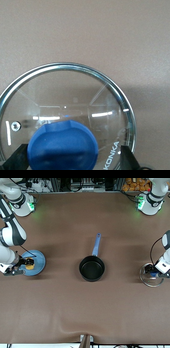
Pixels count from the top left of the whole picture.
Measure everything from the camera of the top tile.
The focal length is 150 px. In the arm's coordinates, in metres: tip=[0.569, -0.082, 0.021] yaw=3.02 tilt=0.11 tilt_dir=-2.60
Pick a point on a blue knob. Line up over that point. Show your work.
Blue knob: at (62, 151)
Where the gripper would land: (75, 154)
Offset right in the picture: about -0.011 m
Offset up in the picture: about 0.015 m
Picture right, in the arm's axes = (cos(yaw), sin(yaw)) = (cos(3.02), sin(3.02)) = (-0.993, 0.121)
Picture up, in the arm's axes = (-sin(yaw), cos(yaw)) = (-0.121, -0.993)
Move = offset right * picture right + offset up * picture up = -0.011 * (-0.993, 0.121) + 0.015 * (-0.121, -0.993) = (0.009, -0.016) m
Target = tip + move = (0.569, -0.082) + (0.009, -0.016) = (0.578, -0.098) m
Distance to move = sqrt(0.009^2 + (-0.016)^2) = 0.018 m
Lined up before moving (within 0.02 m)? 0.018 < 0.02, so yes
